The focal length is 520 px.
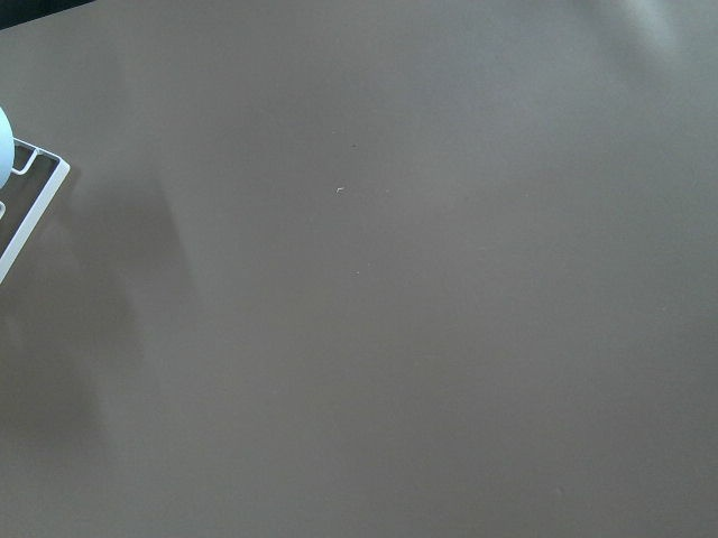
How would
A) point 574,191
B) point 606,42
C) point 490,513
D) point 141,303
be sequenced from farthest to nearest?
point 606,42
point 574,191
point 141,303
point 490,513

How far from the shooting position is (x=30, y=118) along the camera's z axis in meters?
0.463

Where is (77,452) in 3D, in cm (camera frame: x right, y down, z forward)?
(-21.2, 13.6, 39.1)

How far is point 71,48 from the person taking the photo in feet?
1.580

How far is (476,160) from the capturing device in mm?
456

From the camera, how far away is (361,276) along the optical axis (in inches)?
16.85

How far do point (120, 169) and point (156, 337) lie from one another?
0.500 ft

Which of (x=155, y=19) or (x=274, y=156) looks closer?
(x=274, y=156)

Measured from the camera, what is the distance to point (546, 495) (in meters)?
0.385

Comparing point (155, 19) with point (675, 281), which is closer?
point (675, 281)

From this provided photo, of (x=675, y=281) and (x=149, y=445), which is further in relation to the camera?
(x=675, y=281)

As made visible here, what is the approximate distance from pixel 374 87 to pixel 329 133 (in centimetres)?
6.1

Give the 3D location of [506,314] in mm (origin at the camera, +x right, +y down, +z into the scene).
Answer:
(118, 34, 421)

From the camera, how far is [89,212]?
1.445ft

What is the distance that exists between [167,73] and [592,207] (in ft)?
1.299

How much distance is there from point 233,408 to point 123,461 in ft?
0.291

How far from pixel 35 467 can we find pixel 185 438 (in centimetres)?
11.3

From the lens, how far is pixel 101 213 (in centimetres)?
44.0

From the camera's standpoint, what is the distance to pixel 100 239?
0.434 m

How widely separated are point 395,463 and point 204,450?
0.143 m

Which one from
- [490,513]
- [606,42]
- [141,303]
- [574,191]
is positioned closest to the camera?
[490,513]

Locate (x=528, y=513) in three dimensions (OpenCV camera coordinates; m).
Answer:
(0.124, 0.178, 0.382)

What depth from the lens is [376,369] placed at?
40.9 centimetres
